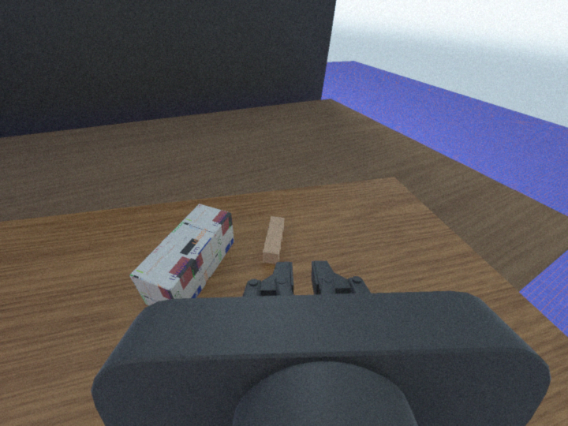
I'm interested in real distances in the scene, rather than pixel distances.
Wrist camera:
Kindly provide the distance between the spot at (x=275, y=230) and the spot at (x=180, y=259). Approximately 11.4 cm
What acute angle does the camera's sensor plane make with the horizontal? Approximately 49°
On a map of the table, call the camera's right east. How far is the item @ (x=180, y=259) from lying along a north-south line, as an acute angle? Approximately 15°
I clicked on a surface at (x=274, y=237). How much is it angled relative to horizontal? Approximately 0°
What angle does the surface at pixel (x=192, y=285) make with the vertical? Approximately 0°
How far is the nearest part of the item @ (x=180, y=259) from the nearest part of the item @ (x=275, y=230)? Approximately 3.9 cm
